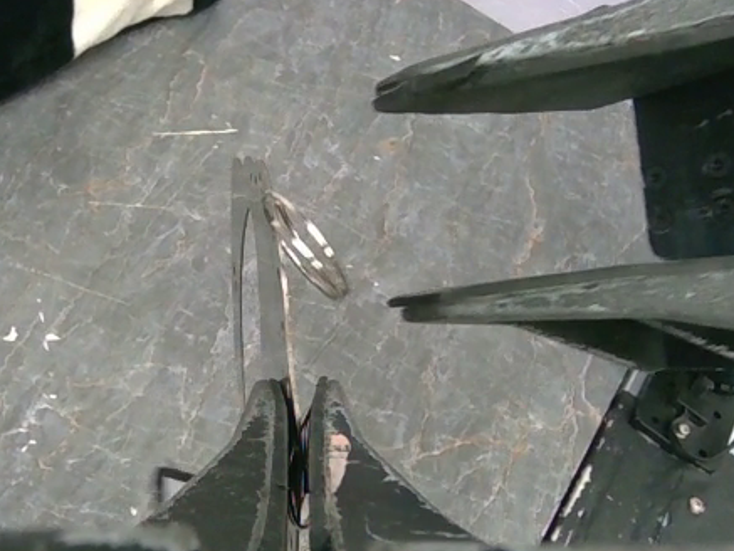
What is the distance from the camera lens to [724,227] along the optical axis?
0.164 meters

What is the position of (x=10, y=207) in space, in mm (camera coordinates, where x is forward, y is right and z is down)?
(502, -256, -49)

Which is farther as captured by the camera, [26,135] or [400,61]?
[400,61]

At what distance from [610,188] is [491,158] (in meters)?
0.118

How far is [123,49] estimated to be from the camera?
626 millimetres

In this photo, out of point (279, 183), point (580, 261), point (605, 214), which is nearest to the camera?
point (279, 183)

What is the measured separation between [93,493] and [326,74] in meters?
0.433

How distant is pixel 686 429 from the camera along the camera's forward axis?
54.1cm

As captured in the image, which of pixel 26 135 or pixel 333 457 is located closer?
pixel 333 457

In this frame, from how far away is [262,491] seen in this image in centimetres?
8.7

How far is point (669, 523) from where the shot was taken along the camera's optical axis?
0.503 metres

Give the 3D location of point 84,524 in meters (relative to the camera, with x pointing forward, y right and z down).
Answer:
(0.397, -0.162, 0.143)

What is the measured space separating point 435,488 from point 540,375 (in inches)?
5.14

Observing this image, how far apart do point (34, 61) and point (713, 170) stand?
51.6 cm

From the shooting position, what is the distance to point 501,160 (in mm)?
679

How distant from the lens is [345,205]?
594 mm

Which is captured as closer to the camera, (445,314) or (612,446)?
(445,314)

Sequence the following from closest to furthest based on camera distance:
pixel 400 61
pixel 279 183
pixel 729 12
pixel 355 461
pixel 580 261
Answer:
pixel 355 461 < pixel 729 12 < pixel 279 183 < pixel 580 261 < pixel 400 61

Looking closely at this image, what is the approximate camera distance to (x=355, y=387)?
0.499 m

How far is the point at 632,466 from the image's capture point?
0.526 metres

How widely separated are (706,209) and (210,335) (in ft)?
1.232

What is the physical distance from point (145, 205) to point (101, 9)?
6.47 inches

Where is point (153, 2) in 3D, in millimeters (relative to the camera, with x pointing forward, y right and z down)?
(615, -184, -233)
